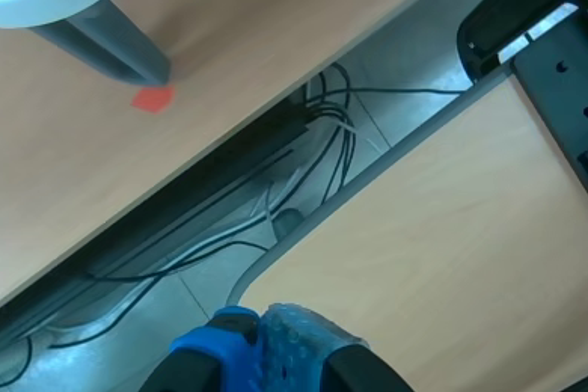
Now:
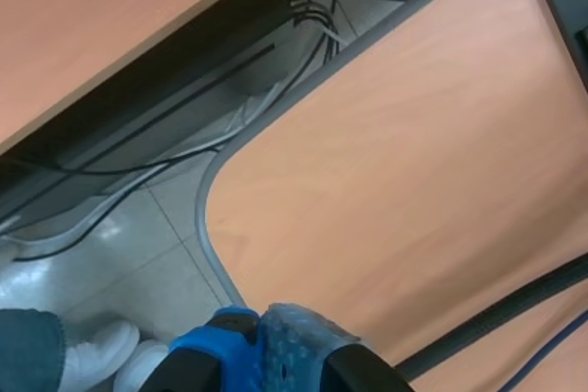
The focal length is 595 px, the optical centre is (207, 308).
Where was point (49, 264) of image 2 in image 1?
[84, 350]
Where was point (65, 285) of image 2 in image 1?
[101, 369]
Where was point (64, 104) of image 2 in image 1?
[96, 233]
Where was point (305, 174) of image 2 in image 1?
[327, 293]
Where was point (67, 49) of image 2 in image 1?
[98, 184]
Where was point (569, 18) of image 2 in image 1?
[570, 142]
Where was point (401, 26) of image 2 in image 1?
[410, 154]
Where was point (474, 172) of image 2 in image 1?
[492, 286]
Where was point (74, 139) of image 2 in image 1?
[106, 250]
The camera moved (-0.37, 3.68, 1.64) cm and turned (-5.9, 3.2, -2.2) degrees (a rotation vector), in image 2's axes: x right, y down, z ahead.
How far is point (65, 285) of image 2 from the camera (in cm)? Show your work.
In image 1: (101, 369)
Lens distortion: small
Corrected for the turn = (101, 369) rotated by (5.9, -3.2, 2.2) degrees = (66, 303)
Disparity in y = 303 - 285 = 18 px
Pixels from centre = 303 - 308 = -5 px
Depth = (focal length × move down - pixels from centre × move ahead) / disparity = (595 × 3.68 - (-5) × 1.64) / 18 = (2189.6 - (-8.2)) / 18 = 2197.8 / 18 = 122.1 cm
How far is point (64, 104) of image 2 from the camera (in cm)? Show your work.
In image 1: (96, 233)
Lens distortion: small
Corrected for the turn = (96, 233) rotated by (5.9, -3.2, 2.2) degrees = (63, 163)
Disparity in y = 163 - 104 = 59 px
Pixels from centre = 163 - 308 = -145 px
Depth = (focal length × move down - pixels from centre × move ahead) / disparity = (595 × 3.68 - (-145) × 1.64) / 59 = (2189.6 - (-237.8)) / 59 = 2427.4 / 59 = 41.1 cm
